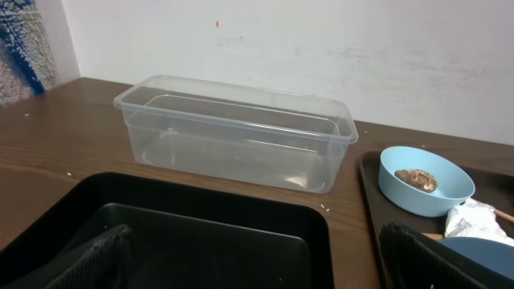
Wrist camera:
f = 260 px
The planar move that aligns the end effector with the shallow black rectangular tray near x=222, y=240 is 2 inches to the left and 6 inches down.
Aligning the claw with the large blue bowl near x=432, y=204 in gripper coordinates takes 8 inches to the right and 5 inches down.
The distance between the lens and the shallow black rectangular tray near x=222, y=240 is 11 inches.
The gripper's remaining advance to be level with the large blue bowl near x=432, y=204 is 7 inches.
